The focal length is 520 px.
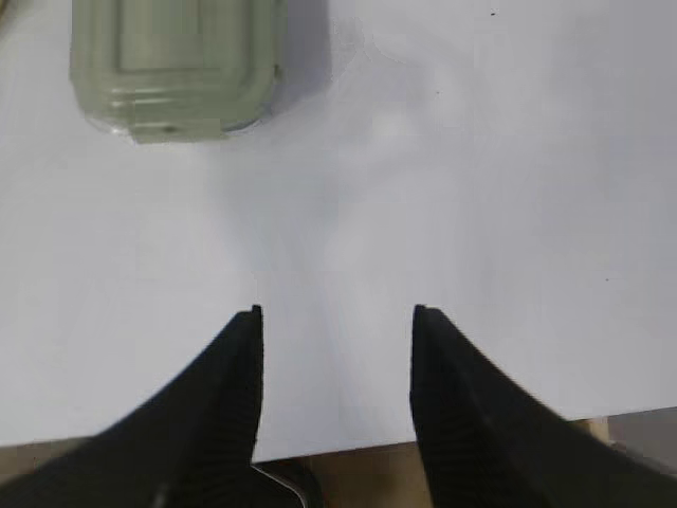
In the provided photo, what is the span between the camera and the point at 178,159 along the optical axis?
12.40 inches

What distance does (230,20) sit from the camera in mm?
261

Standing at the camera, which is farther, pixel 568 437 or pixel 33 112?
pixel 33 112

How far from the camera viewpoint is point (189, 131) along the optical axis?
10.34 inches

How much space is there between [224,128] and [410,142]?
116 millimetres

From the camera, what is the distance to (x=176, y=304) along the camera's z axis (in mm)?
301

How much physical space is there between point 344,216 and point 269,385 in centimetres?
10.7

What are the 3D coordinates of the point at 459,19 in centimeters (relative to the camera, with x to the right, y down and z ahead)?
(7.6, -13.7, 33.4)

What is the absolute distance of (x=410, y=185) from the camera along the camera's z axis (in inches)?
12.39

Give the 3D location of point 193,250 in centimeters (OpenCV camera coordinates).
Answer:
(-8.7, 0.9, 30.6)

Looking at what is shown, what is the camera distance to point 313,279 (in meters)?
0.30

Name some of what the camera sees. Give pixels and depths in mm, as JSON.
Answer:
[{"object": "box", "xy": [176, 62], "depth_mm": 257}]

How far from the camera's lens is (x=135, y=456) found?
0.07 metres

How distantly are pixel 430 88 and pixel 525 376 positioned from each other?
18.1 cm

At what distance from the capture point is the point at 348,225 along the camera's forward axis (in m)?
0.31

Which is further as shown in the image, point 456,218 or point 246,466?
point 456,218

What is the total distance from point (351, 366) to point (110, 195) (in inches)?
6.87

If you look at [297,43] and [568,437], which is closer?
[568,437]
